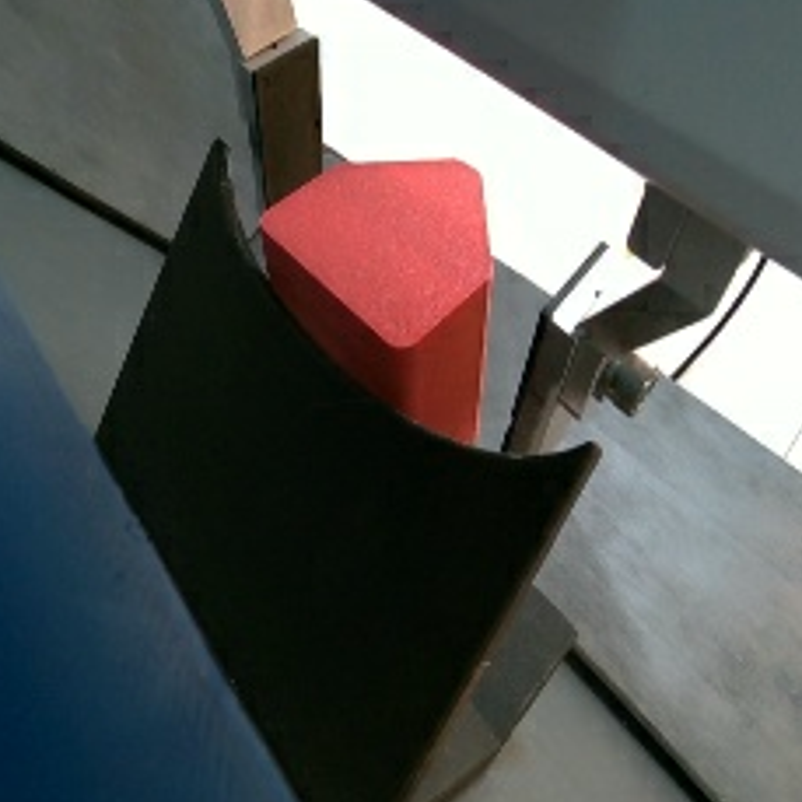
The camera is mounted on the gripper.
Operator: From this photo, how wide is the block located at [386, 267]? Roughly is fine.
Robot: ~5 centimetres
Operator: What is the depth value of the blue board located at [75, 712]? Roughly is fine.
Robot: ~9 centimetres
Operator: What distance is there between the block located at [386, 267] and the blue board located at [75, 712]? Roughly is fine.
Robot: ~9 centimetres
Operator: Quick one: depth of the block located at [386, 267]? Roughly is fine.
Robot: ~12 centimetres
